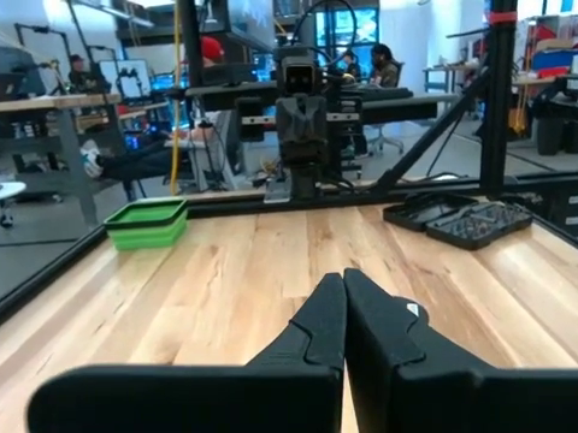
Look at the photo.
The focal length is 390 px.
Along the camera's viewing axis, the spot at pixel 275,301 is nineteen inches out.
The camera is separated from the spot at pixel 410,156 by twenty-nine inches.
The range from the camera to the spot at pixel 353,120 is twenty-three inches.
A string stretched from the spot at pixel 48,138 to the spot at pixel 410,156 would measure one hundred seventeen inches.
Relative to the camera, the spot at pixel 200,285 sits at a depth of twenty-one inches.
